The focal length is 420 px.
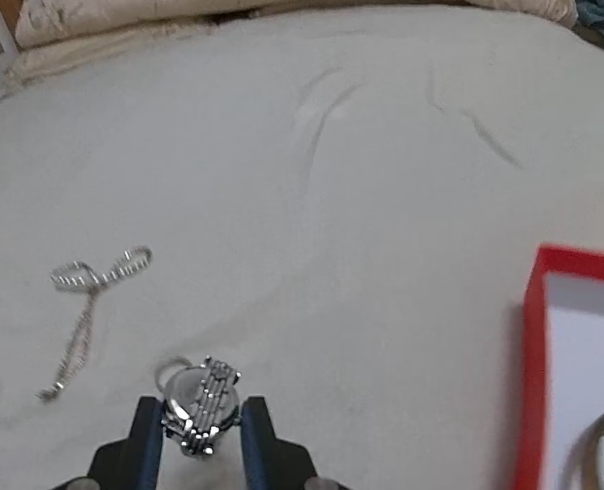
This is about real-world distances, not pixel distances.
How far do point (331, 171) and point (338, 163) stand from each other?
0.013 meters

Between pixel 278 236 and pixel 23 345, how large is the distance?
18.0 cm

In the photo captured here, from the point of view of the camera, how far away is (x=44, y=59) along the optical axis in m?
1.009

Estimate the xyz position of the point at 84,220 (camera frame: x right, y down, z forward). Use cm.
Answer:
(-18.2, -2.4, 32.5)

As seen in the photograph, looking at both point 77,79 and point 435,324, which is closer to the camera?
point 435,324

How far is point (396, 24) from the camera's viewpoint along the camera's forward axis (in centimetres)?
76.3

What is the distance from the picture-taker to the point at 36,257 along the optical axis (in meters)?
0.294

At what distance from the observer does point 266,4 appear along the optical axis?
96.7 cm

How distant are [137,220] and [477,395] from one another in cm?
26.5

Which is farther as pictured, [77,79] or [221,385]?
[77,79]

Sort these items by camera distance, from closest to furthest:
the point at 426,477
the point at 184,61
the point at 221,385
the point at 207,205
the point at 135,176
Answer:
the point at 221,385, the point at 426,477, the point at 207,205, the point at 135,176, the point at 184,61

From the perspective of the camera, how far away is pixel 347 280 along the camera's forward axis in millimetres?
234

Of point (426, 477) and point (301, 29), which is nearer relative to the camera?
point (426, 477)

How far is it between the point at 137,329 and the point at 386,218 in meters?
0.169

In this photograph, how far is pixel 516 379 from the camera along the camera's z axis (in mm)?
173

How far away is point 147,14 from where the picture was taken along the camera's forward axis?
0.962 meters

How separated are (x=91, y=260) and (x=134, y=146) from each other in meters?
0.199

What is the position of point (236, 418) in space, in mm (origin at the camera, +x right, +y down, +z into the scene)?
(-17, 48, 110)

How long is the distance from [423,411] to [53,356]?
0.668ft

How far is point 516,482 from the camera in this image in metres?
0.129

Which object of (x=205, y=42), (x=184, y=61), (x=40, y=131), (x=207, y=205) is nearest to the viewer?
(x=207, y=205)

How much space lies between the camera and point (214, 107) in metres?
0.486

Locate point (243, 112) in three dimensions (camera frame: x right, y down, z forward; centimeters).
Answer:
(-5.9, -14.9, 45.5)
